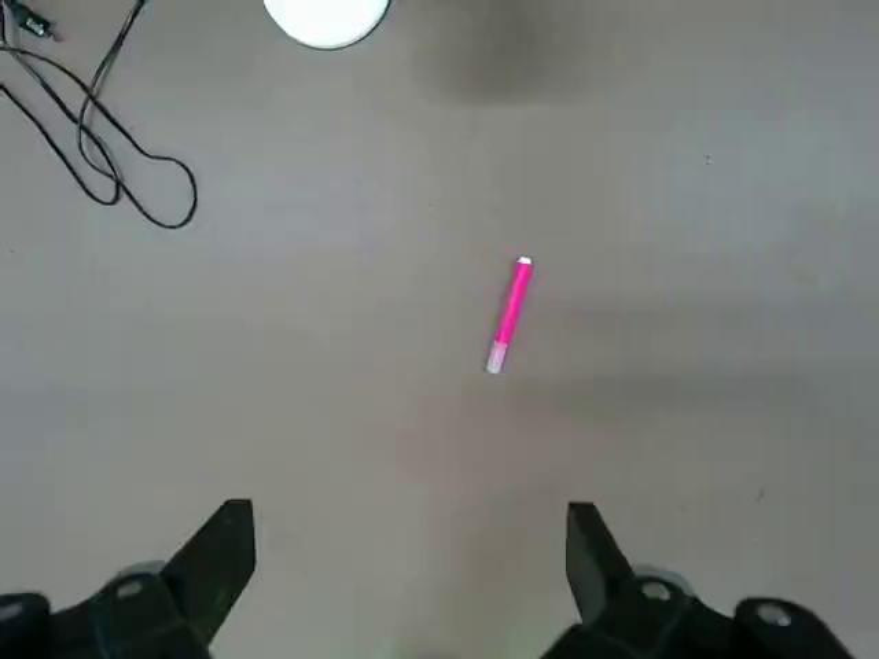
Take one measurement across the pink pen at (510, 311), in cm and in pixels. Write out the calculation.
Real size ≈ 13.3 cm
Endpoints: (493, 372), (526, 257)
Apparent size = sqrt((526 - 493)^2 + (372 - 257)^2) = 120 px
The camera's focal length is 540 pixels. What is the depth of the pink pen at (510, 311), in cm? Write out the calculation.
Depth = focal length * real size / apparent size = 540 * 13.3 / 120 = 59.9 cm
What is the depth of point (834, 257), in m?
0.580
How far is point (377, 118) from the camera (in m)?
0.573
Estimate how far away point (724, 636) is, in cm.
9.1
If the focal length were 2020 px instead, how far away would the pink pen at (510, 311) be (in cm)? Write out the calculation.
Depth = focal length * real size / apparent size = 2020 * 13.3 / 120 = 223.9 cm
